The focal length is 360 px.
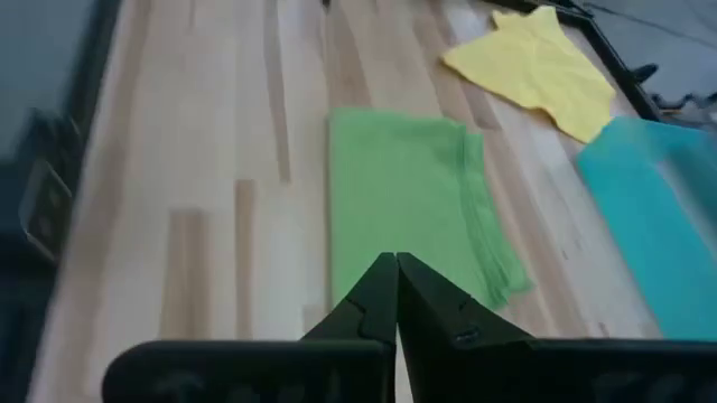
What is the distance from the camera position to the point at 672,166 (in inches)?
19.82

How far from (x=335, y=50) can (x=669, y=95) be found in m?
3.59

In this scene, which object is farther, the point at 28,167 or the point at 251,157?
the point at 251,157

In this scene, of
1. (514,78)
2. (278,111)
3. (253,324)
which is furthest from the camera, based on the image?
(514,78)

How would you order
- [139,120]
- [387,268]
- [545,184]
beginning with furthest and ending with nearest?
[545,184] > [139,120] > [387,268]

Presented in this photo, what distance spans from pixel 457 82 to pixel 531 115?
112 mm

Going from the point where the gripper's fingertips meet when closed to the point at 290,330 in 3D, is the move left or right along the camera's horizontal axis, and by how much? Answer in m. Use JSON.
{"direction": "left", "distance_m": 0.055}

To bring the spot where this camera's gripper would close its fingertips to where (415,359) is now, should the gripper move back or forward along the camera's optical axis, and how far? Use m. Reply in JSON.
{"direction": "back", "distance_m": 0.026}

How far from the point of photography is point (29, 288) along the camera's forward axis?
0.635 ft

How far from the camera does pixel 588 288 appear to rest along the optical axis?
0.35 metres

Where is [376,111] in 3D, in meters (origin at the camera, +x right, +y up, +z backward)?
(0.018, 0.095, -0.374)

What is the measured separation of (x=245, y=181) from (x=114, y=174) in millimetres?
88

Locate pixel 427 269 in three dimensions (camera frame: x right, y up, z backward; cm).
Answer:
(1.7, -1.7, -9.2)

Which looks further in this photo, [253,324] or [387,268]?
[253,324]

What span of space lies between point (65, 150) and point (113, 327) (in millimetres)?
129

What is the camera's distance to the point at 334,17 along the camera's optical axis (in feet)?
1.43

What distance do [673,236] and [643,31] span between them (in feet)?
13.30

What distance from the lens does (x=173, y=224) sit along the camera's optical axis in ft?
0.81

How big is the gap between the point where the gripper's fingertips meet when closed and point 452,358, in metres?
0.05

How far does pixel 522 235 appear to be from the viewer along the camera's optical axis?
358 millimetres

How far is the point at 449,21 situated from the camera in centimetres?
52.9

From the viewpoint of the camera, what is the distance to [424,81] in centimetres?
43.1

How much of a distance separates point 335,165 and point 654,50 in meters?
4.11

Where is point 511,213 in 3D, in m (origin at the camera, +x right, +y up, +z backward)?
(0.154, -0.010, -0.368)

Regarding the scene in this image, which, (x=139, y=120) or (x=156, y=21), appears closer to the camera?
(x=139, y=120)

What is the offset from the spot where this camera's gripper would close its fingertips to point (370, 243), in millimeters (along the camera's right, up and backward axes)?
(-2, -13, -182)

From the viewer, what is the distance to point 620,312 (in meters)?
0.35
